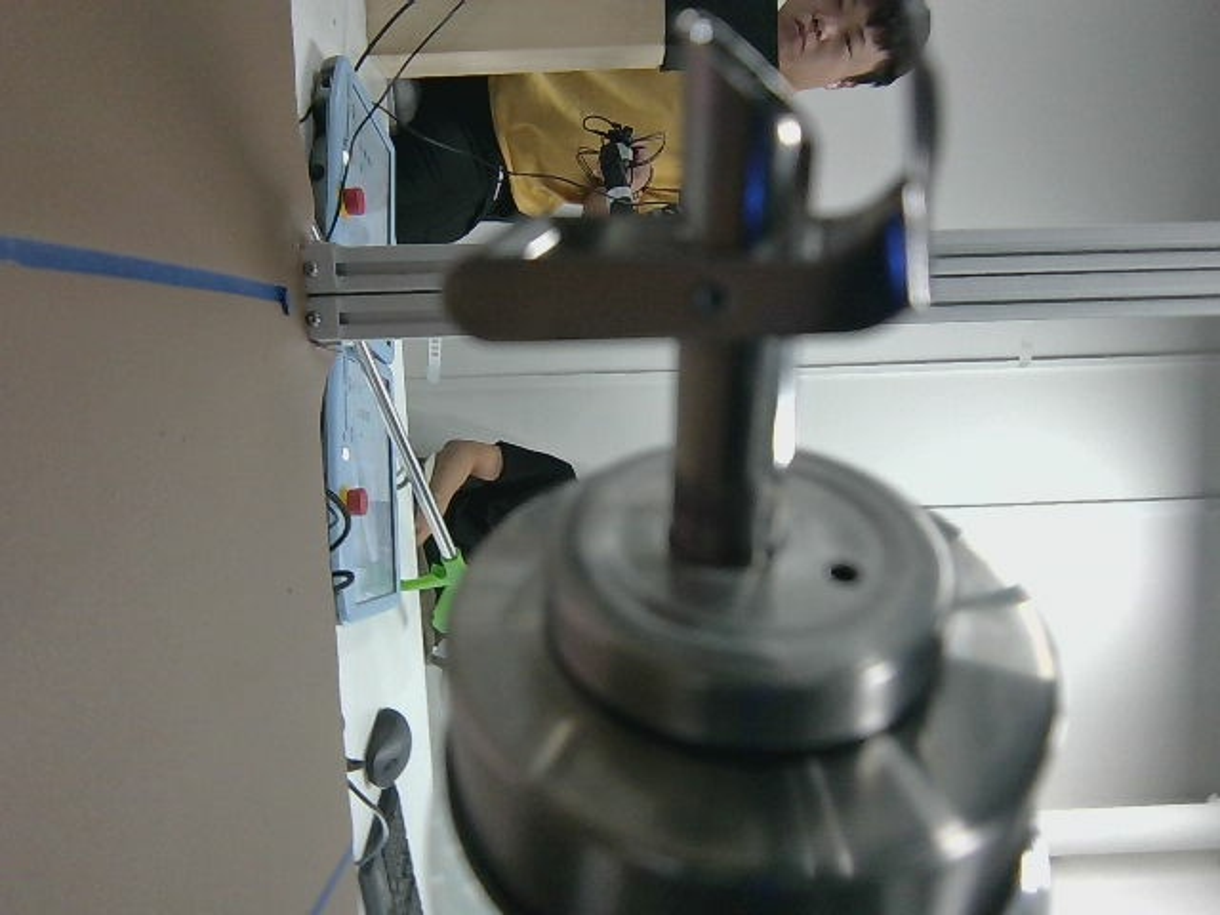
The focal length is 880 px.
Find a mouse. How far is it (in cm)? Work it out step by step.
Location: (387, 752)
Endpoints: (379, 785), (398, 711)
Size in the image = √((398 - 379)² + (785 - 711)²) = 76 px
Real size ≈ 9.0 cm
Depth = focal length · real size / size in the image = 880 · 9.0 / 76 = 104.2 cm
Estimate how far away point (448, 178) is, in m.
1.486
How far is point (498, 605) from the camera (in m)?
0.134
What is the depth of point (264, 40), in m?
0.543
